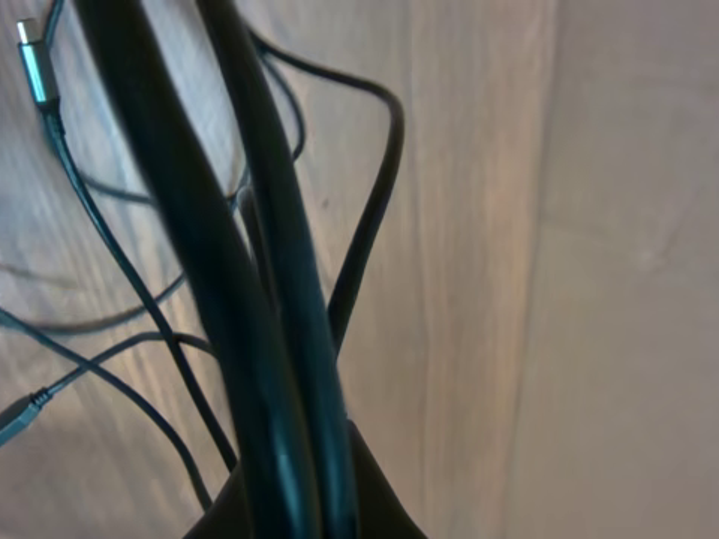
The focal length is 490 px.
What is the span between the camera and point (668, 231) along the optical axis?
1.430ft

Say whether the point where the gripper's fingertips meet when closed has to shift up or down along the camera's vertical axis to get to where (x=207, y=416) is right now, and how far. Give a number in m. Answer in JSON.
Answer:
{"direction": "down", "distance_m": 0.084}

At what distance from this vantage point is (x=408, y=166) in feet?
1.305

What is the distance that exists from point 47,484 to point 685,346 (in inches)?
21.18

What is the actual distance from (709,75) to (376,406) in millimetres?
389

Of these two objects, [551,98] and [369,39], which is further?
[551,98]

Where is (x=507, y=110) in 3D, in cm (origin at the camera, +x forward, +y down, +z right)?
(44.0, -14.0, 12.9)

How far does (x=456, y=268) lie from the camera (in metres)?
0.489

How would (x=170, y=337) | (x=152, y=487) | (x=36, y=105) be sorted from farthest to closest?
(x=152, y=487)
(x=170, y=337)
(x=36, y=105)

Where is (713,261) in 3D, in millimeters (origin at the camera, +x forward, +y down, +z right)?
(416, -7, 285)

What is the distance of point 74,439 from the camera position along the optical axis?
31.9 cm

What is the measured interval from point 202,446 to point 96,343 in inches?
5.42

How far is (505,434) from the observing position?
71.0cm

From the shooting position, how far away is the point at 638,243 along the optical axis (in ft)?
1.511

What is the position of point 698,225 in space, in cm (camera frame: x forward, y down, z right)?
(41.4, -3.6, 27.2)

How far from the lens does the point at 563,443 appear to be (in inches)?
25.63

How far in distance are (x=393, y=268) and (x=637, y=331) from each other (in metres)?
0.256

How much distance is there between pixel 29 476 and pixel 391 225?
1.066ft

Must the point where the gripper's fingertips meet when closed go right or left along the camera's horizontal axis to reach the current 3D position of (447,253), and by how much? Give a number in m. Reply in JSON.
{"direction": "right", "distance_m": 0.091}

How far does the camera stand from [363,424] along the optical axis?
1.657 ft

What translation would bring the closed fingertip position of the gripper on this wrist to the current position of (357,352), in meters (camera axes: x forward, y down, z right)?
(0.359, 0.043, 0.006)

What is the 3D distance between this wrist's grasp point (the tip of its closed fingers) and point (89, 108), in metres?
0.237

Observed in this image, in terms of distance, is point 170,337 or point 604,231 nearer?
point 170,337

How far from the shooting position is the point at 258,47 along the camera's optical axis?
11.39 inches

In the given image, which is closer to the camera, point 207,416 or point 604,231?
point 207,416

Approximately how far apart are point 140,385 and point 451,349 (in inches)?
13.02

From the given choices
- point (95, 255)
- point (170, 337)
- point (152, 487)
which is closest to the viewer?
point (95, 255)
